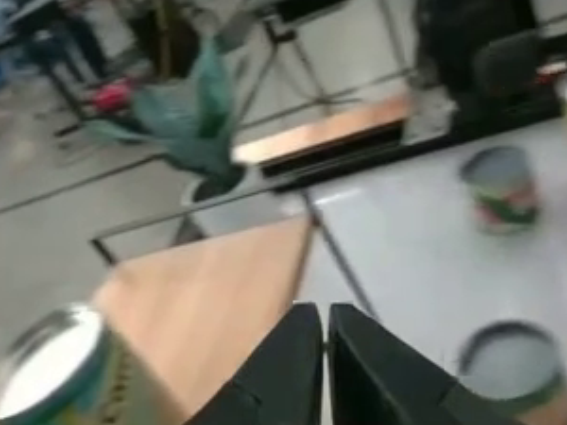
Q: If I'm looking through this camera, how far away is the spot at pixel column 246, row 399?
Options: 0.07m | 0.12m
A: 0.07m
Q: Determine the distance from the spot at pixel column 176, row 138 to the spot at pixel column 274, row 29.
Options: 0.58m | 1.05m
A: 0.58m
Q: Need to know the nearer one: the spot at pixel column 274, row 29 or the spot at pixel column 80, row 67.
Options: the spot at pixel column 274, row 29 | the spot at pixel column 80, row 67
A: the spot at pixel column 274, row 29
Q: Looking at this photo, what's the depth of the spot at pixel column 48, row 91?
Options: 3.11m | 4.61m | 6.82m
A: 4.61m
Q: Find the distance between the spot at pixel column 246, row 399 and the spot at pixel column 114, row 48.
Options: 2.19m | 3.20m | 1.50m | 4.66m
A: 4.66m
